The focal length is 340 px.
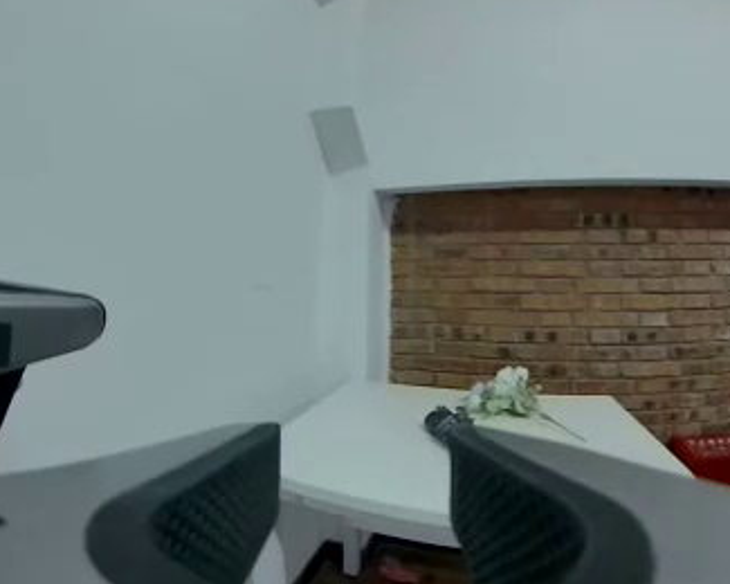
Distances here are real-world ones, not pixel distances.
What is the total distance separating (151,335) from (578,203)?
4.360ft

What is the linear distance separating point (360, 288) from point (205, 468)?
3.426 feet

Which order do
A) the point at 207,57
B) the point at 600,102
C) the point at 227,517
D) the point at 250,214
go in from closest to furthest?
the point at 227,517 → the point at 207,57 → the point at 250,214 → the point at 600,102

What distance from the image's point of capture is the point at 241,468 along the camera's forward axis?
0.293 ft

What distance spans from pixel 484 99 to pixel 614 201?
59.9 cm

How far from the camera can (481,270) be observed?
120.0 centimetres

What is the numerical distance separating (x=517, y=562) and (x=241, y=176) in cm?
82.1

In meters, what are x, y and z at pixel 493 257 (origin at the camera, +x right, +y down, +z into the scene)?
(0.467, -0.123, 1.186)

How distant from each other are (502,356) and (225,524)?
1.23 m

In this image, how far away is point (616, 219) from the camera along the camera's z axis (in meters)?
1.04

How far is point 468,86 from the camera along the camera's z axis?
104.7cm

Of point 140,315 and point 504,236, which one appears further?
point 504,236

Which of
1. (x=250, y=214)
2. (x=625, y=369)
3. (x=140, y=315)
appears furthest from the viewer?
(x=625, y=369)

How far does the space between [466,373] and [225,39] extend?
4.168 ft

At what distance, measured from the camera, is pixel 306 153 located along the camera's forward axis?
1.02 meters

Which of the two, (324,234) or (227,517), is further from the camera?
(324,234)

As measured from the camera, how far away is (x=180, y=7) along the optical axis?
50.0 cm

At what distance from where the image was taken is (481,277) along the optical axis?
47.22 inches

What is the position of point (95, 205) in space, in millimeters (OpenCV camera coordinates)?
(-411, -124, 425)

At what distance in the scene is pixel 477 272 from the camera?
1204mm

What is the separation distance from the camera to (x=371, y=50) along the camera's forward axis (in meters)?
1.15

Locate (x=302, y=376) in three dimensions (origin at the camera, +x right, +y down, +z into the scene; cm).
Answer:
(-19.3, 26.1, 102.8)

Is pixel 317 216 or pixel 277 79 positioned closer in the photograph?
pixel 277 79
